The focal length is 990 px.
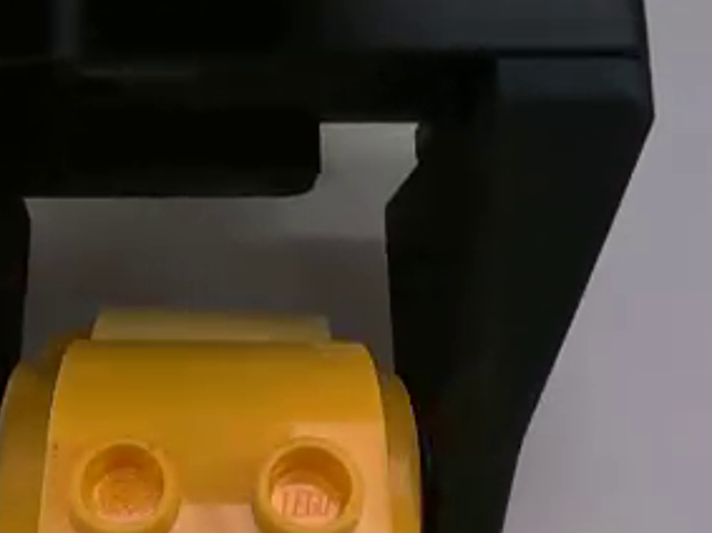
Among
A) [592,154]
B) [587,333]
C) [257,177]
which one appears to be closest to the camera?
[592,154]

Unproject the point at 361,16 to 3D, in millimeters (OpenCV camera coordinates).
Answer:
(0, -28, 109)

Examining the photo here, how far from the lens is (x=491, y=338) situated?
118 mm

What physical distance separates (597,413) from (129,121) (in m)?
0.095

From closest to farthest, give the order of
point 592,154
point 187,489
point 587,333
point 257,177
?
point 187,489, point 592,154, point 257,177, point 587,333

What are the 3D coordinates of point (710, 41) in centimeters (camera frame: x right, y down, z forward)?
(8.3, -5.4, 24.8)

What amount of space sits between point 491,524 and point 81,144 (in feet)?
0.255

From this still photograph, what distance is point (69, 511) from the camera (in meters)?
0.084

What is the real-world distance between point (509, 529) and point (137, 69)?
97mm

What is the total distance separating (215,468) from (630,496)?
0.101 m

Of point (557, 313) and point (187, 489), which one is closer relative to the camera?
point (187, 489)

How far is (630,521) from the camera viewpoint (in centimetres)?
16.6

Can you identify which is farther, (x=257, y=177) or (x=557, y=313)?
(x=257, y=177)

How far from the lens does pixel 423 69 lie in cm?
11.3

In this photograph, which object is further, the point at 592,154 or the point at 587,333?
the point at 587,333

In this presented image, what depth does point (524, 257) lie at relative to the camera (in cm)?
11.6

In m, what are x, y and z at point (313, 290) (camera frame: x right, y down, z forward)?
(-0.009, 0.004, 0.185)

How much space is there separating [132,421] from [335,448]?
0.019 meters

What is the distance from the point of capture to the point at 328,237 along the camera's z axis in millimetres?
193

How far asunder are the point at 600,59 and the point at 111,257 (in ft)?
0.336

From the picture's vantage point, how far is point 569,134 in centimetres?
11.2

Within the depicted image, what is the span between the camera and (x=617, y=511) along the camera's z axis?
16.7 centimetres

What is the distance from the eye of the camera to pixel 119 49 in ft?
0.345
